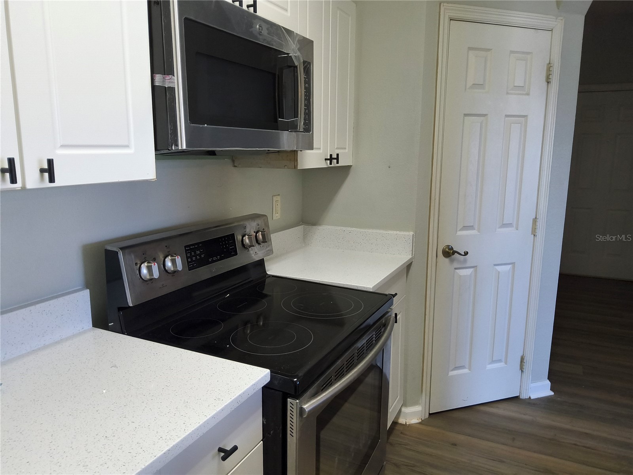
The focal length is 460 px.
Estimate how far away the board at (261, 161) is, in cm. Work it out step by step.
Edge pixels: (232, 160), (297, 160)
Real span ≈ 26.8 cm
Apparent span = 297 - 232 = 65 px
Depth = focal length * real span / apparent span = 460 * 26.8 / 65 = 189.7 cm
